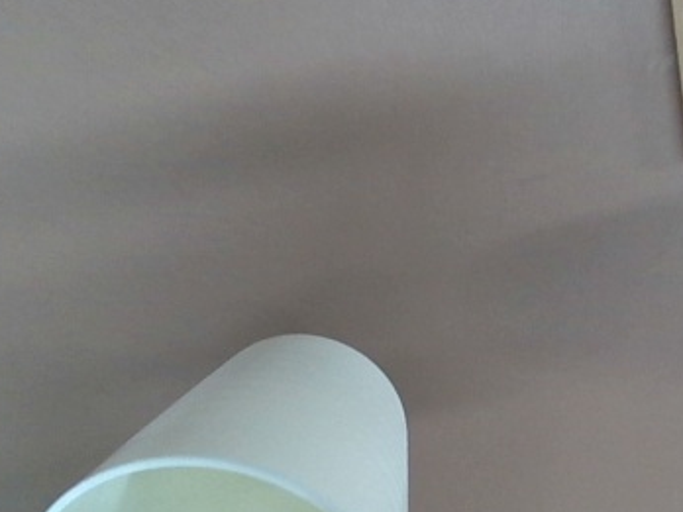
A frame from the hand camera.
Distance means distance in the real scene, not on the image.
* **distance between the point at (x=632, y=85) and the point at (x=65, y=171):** 21.0 cm.
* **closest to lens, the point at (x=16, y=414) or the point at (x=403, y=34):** The point at (x=403, y=34).
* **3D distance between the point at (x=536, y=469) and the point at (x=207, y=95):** 20.0 cm.
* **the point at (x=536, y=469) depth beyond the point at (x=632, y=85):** 5.0 cm.
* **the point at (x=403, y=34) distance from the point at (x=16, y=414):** 22.3 cm.
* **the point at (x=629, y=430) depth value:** 30.3 cm.
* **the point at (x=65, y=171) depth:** 30.0 cm.
